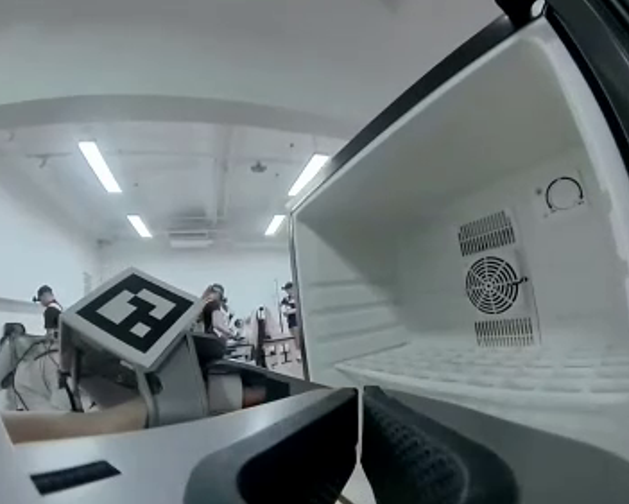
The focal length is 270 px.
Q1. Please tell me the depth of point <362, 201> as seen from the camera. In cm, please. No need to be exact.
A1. 35 centimeters.

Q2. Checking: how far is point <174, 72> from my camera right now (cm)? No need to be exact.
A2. 124 centimeters.

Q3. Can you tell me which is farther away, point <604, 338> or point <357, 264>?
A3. Point <357, 264>.

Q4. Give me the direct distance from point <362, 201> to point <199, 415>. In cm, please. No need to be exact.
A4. 29 centimeters.

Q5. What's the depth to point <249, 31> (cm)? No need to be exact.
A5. 143 centimeters.

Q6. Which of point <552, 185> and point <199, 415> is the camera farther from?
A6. Point <552, 185>.

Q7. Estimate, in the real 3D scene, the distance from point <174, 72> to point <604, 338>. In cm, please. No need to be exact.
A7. 182 centimeters.

